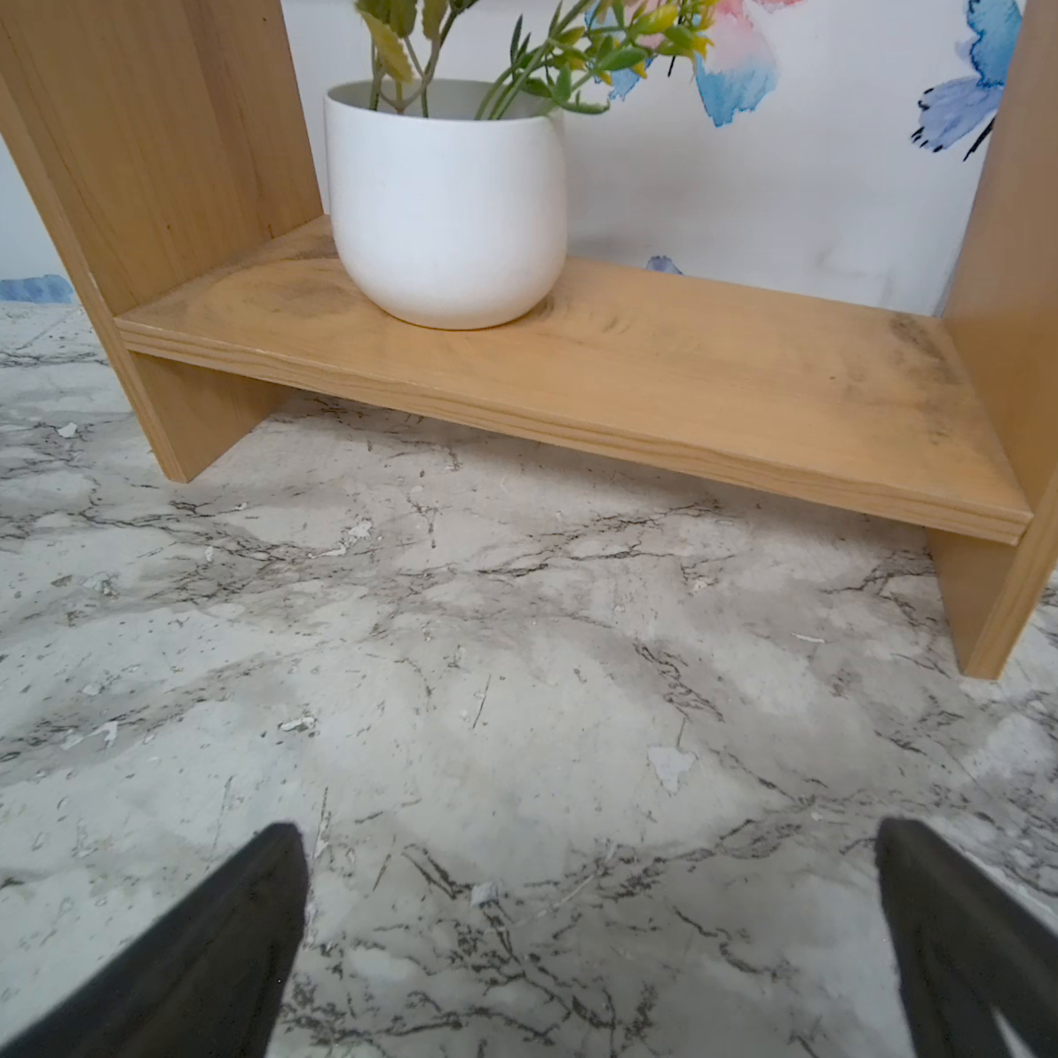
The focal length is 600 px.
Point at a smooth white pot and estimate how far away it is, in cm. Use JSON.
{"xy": [446, 186], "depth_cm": 21.1}
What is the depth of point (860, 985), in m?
0.16
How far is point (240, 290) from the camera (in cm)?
26.6
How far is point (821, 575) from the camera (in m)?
0.27
